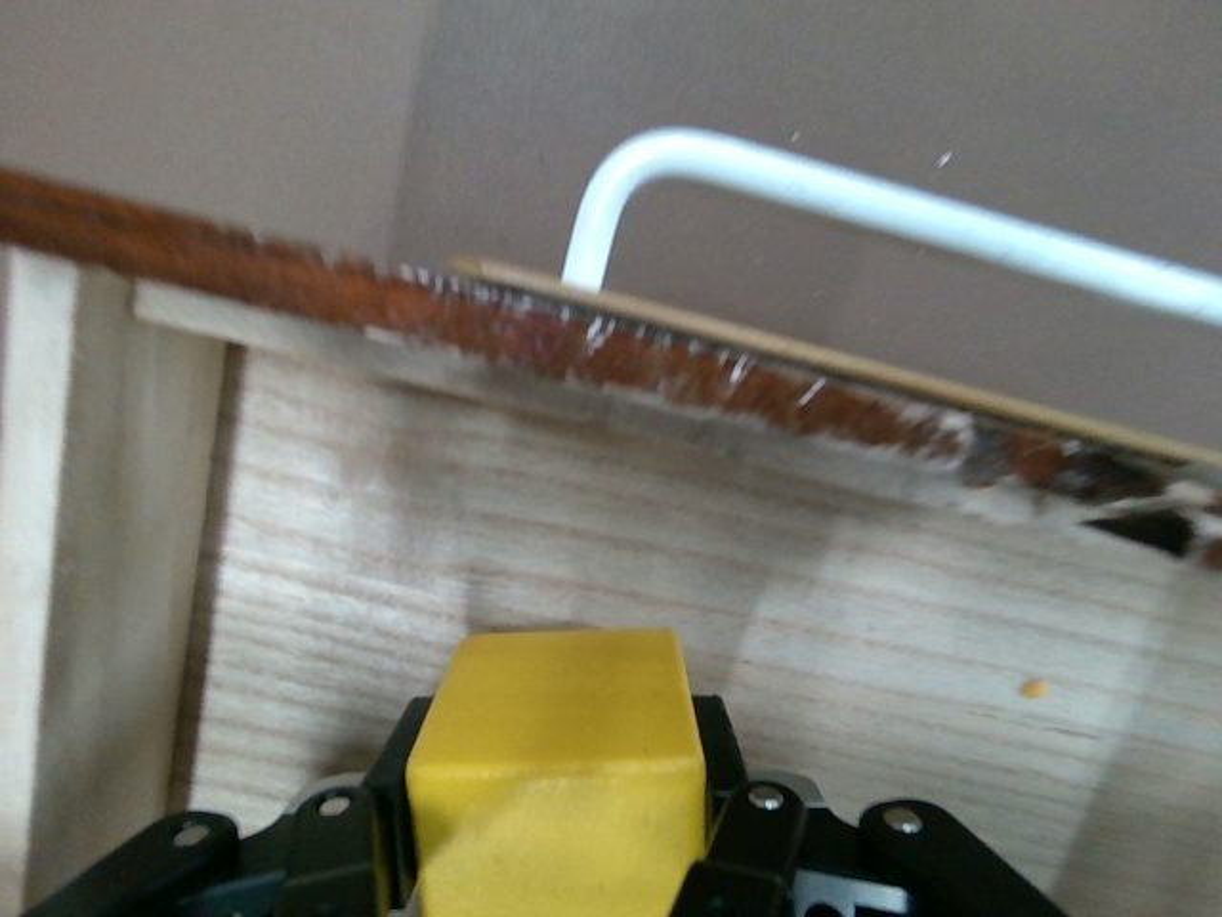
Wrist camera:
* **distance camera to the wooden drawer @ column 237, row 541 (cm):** 17.2
